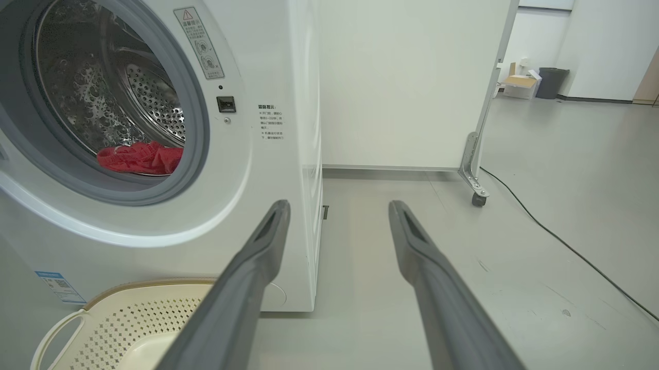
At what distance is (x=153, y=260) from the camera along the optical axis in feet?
1.45

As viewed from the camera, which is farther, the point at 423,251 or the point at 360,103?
the point at 360,103

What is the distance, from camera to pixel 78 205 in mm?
407

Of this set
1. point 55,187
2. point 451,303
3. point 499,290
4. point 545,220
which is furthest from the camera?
point 545,220

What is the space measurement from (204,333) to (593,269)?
3.216 ft

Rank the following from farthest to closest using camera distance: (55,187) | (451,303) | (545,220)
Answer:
(545,220) > (55,187) > (451,303)

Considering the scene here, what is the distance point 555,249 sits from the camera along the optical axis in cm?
72.0

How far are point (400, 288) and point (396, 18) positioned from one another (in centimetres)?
75.2

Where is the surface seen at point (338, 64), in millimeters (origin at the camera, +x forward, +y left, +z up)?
(813, -35, 388)

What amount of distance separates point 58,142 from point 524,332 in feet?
3.07

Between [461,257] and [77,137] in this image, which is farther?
[461,257]

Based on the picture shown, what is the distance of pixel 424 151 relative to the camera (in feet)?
3.20

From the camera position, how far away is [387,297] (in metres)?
0.58

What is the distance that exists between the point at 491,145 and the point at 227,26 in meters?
1.52

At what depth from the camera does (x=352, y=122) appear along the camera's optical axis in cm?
92.2

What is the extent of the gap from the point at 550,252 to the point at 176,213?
0.95m

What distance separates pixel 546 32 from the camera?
2.44m

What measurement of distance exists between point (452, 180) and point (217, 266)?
973 millimetres

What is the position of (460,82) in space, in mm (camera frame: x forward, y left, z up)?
(829, -439, 338)

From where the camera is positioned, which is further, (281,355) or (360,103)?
(360,103)

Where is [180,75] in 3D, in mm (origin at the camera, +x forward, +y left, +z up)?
(294, 173, 129)

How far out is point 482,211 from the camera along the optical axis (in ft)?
2.88

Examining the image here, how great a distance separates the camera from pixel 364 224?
2.657 ft
